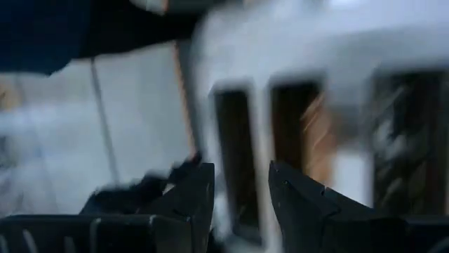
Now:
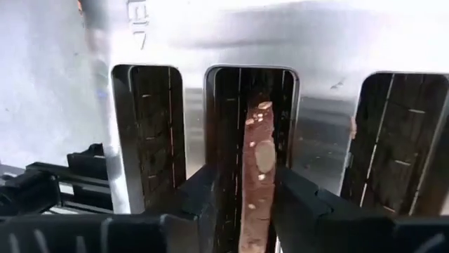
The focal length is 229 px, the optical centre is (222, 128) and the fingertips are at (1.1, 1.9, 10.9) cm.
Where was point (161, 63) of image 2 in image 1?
[237, 88]
